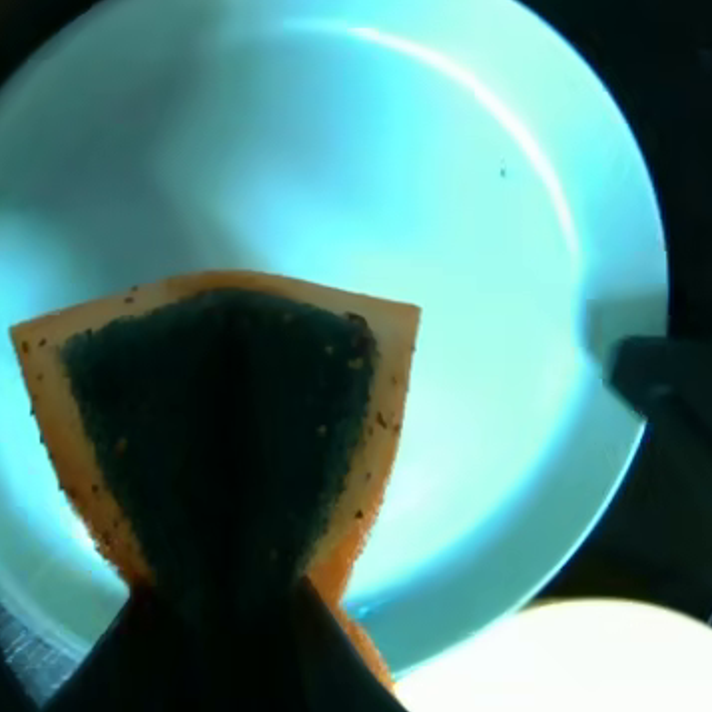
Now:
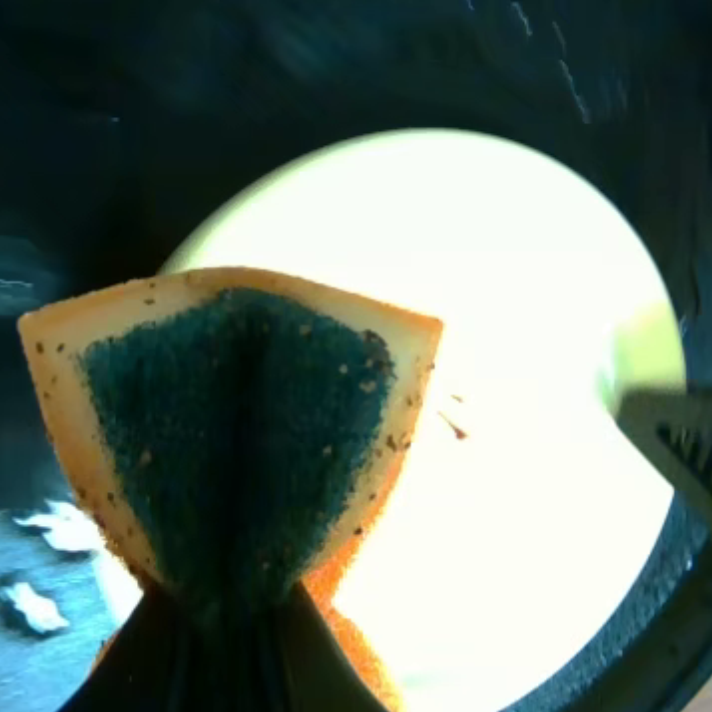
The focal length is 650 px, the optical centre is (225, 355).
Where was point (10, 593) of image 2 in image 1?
hidden
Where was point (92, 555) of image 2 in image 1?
hidden
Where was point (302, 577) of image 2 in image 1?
on the gripper
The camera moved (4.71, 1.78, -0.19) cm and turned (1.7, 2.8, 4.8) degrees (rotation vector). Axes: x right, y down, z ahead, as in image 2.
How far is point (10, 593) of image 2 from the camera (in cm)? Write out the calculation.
Match in image 1: hidden, so can't triangulate
Estimated depth ~ 18.8 cm
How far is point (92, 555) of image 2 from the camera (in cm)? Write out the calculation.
Match in image 1: hidden, so can't triangulate
Estimated depth ~ 19.1 cm
